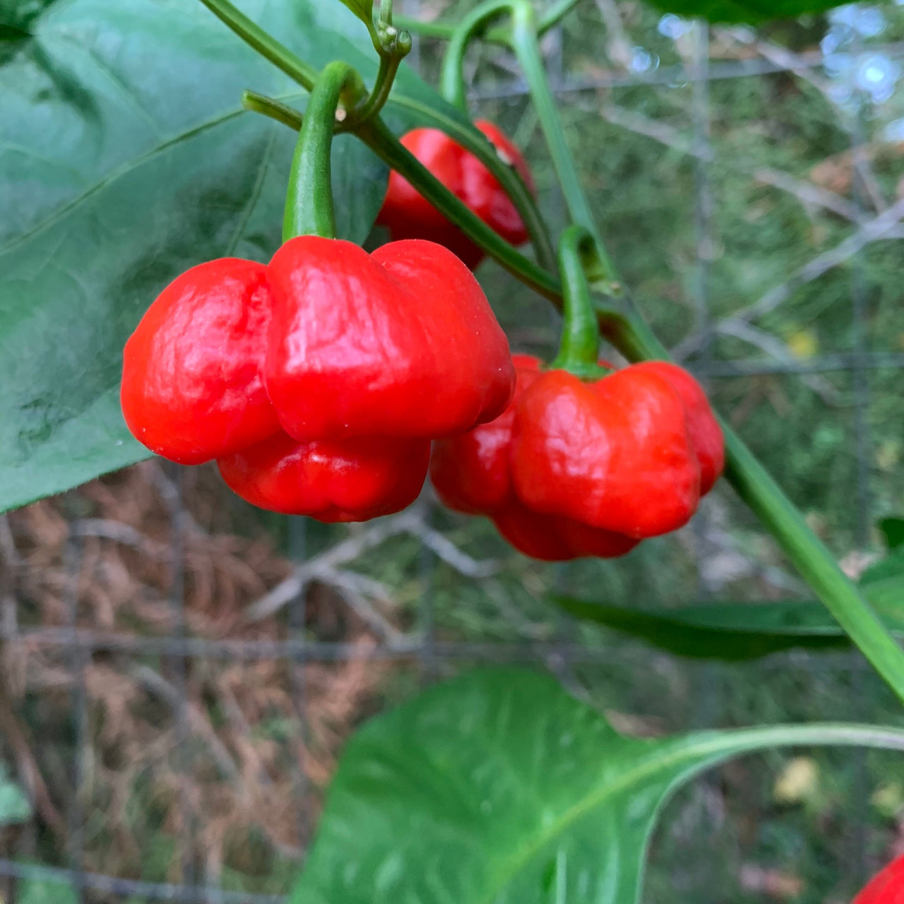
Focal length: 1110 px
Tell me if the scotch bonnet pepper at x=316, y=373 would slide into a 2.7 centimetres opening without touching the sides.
no

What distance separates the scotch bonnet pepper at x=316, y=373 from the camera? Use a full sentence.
The image puts the scotch bonnet pepper at x=316, y=373 at a depth of 12.0 centimetres.

